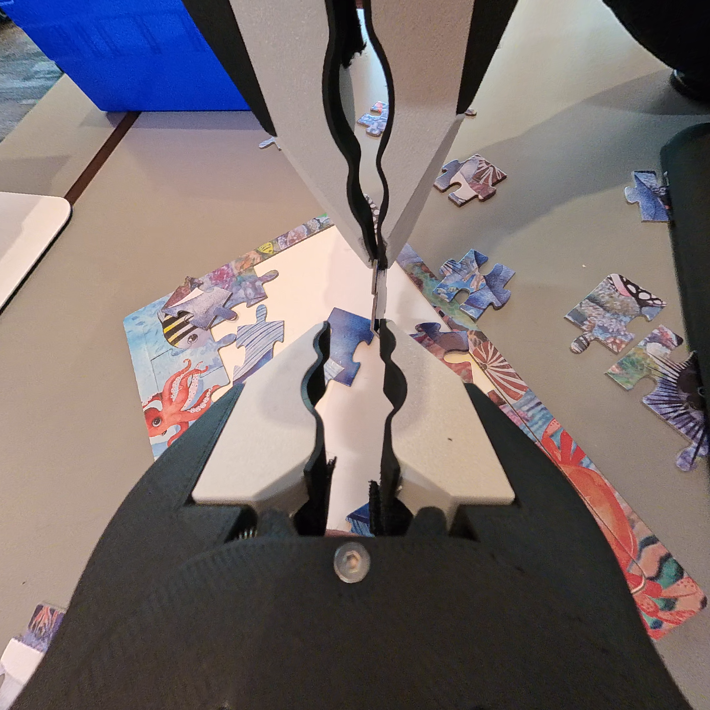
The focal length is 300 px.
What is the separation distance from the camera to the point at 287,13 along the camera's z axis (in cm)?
7.6

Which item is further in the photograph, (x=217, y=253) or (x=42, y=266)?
(x=42, y=266)

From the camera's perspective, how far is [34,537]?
177 millimetres

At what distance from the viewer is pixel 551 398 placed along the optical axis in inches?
6.56

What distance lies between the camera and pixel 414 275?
20.9 centimetres

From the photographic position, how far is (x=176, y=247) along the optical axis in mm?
252

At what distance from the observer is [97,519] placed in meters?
0.176

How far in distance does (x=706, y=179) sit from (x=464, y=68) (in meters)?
0.218

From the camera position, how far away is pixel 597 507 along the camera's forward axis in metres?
0.145

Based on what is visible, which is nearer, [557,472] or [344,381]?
[557,472]

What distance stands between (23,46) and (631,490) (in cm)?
441.7

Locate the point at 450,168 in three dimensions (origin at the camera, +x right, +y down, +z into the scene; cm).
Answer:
(7.7, -15.1, 24.2)

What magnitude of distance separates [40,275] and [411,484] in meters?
0.363

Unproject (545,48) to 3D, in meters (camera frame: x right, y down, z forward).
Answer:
(0.181, -0.291, 0.283)

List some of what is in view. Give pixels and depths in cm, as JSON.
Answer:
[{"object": "grey bench", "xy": [192, 215], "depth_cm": 26.5}, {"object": "blue bin", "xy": [127, 53], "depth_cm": 28.2}]

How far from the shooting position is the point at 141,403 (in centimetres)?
20.1

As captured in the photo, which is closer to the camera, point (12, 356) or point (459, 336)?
point (459, 336)

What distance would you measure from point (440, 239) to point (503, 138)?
0.115 metres
